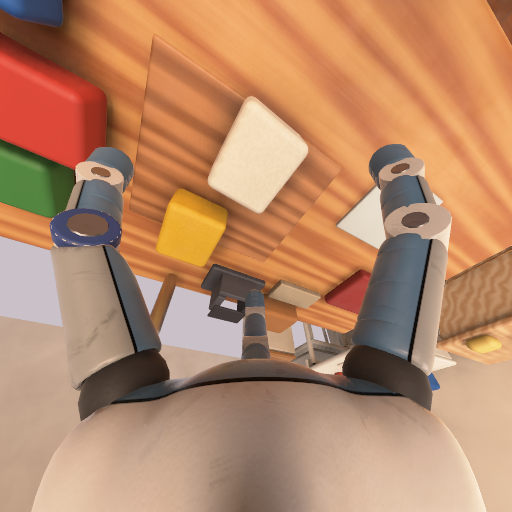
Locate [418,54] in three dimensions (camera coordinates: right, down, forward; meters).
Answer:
(0.183, -0.226, 0.220)

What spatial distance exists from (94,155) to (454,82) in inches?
15.13

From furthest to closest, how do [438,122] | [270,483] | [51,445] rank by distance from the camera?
[51,445] > [438,122] > [270,483]

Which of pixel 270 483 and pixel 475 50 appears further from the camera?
pixel 475 50

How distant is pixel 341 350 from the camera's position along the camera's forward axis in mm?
1694

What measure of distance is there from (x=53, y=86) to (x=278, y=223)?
31.5 cm

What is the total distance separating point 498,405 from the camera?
3.752 ft

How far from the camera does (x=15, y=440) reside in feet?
5.460

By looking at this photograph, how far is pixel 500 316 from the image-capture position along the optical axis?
33.08 inches

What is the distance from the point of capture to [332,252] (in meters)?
0.428

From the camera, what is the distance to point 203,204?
31.0 centimetres

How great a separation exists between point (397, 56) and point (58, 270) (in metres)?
0.355

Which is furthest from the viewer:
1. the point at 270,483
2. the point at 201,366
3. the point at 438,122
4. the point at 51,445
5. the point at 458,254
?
the point at 201,366

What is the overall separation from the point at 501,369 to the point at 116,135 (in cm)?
208.3

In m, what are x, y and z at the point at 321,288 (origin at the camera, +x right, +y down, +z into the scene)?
(0.174, 0.086, 0.518)

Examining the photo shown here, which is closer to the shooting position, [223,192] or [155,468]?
[155,468]

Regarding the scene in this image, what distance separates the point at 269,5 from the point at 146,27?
0.127m

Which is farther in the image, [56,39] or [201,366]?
[201,366]

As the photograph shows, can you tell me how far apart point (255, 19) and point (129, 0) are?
12.3cm

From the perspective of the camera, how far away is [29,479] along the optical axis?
158.3 cm

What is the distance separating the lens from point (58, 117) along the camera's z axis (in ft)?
0.667

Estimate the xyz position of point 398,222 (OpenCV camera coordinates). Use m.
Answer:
(0.049, -0.012, 0.068)

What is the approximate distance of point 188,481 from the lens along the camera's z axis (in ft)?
0.071
